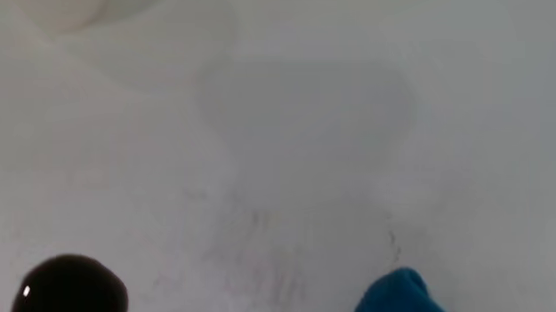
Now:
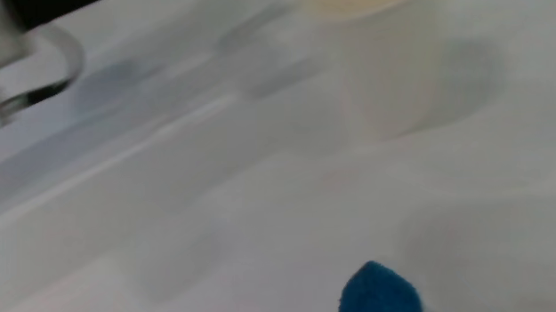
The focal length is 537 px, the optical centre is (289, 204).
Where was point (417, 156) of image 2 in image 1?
[93, 66]
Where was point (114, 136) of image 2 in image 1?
out of view
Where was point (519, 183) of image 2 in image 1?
[186, 96]
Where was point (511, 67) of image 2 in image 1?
out of view
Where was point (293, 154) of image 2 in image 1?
out of view
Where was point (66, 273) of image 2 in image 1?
out of view
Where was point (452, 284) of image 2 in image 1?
[117, 196]
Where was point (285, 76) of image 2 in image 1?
out of view
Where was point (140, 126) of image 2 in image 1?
out of view
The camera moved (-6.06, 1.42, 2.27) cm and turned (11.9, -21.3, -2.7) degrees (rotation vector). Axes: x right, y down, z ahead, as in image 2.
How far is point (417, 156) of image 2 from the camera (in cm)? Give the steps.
Same point in image 1: (93, 66)
Lens distortion: small
With the camera's turn undone = (93, 66) rotated by (-11.9, 21.3, 2.7) degrees = (307, 182)
Shift in x = 307 − 417 = -110 px
Pixels from centre = 307 − 289 = 18 px
Depth = (focal length × move right − pixels from centre × move ahead) ÷ shift = (537 × (-6.06) − 18 × 2.27) ÷ (-110) = (-3254.22 − 40.86) ÷ (-110) = -3295.08 ÷ (-110) = 30.0 cm
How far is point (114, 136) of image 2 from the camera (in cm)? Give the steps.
Same point in image 1: out of view, so can't triangulate
Depth by eye ≈ 37.4 cm
